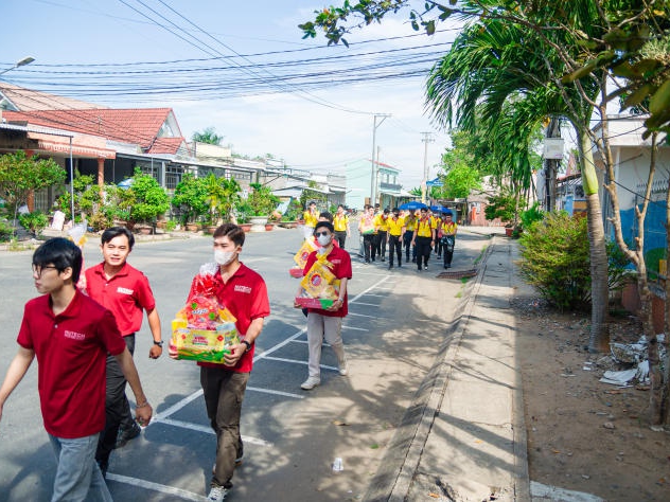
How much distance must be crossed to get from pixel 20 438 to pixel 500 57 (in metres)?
7.16

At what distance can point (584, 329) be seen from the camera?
27.5 ft

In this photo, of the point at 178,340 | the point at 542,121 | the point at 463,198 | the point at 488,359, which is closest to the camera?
the point at 178,340

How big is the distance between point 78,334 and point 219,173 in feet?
121

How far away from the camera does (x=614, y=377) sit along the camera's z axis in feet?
19.9

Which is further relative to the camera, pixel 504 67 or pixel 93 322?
pixel 504 67

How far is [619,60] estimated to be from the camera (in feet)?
7.75

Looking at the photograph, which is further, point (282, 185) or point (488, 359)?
point (282, 185)

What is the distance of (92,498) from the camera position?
3046mm

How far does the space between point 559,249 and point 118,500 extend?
7.52 meters

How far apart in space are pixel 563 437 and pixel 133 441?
353 centimetres

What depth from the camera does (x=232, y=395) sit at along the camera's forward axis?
3770 millimetres

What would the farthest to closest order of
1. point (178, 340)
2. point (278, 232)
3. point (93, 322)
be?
point (278, 232) → point (178, 340) → point (93, 322)

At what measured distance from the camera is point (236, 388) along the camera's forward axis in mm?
3791

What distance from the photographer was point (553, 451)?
4376mm

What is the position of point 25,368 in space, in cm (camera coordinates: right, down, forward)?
(-163, 62, 299)

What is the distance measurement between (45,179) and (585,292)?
17264 mm

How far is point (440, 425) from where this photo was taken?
4.84 metres

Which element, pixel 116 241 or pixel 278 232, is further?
pixel 278 232

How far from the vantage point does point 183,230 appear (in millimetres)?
28348

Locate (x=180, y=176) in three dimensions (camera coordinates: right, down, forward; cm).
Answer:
(-946, -459, 3471)

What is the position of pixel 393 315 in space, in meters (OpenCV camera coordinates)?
(1.06, 1.15, 10.10)

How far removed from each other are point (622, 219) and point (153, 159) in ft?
78.0
